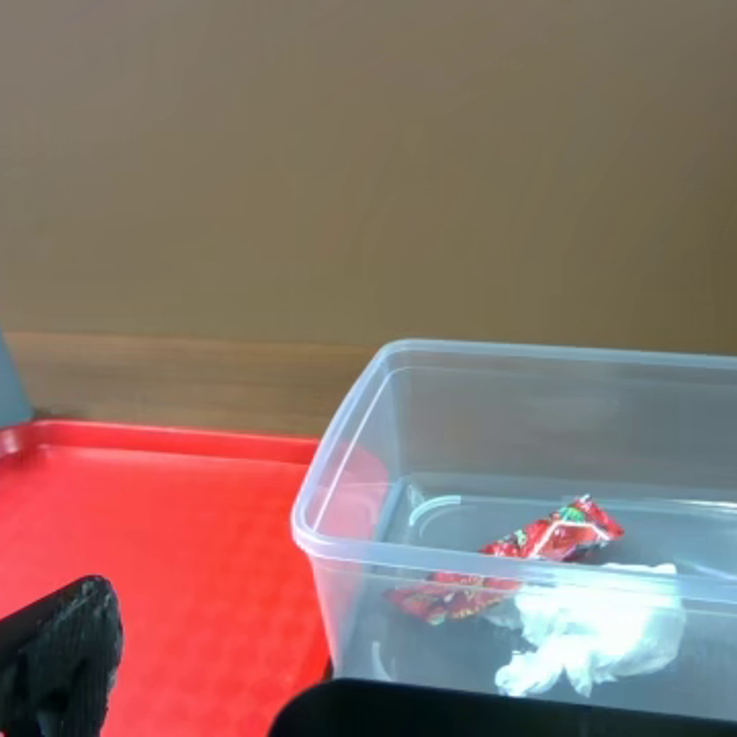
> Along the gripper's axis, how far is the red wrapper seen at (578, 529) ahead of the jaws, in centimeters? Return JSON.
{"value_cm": 23}
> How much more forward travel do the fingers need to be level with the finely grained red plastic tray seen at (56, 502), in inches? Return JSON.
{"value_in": 11}
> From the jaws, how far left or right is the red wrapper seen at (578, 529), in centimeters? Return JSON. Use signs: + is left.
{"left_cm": -8}
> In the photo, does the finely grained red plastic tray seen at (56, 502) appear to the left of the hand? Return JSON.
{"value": true}
